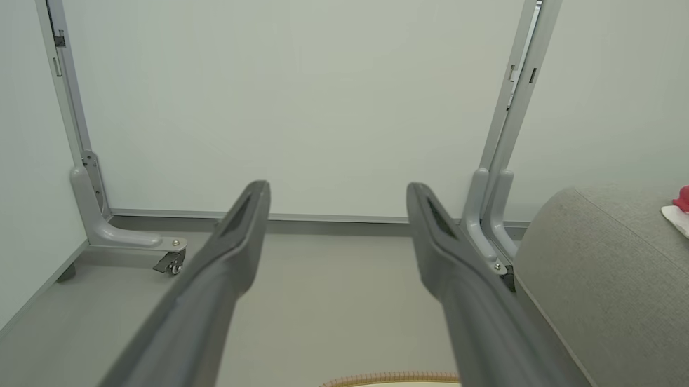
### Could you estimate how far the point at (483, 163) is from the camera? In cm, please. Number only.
89.3

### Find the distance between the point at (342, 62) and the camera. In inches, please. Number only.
28.8

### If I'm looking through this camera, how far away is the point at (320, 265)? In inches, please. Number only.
33.9

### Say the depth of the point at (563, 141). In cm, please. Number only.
88.5

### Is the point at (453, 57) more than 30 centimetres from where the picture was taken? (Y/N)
Y.

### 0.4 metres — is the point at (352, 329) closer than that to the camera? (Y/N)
N.

